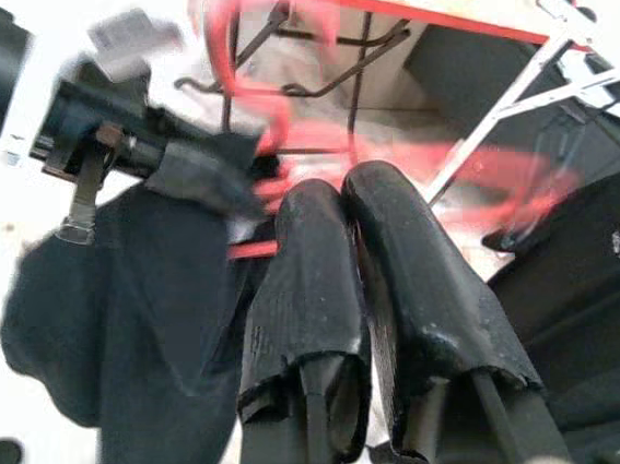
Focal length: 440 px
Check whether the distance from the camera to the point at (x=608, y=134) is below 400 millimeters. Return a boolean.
false
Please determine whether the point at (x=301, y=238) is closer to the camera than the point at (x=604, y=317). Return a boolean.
true
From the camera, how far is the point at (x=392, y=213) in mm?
72
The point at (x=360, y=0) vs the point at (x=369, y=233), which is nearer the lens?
point at (x=369, y=233)
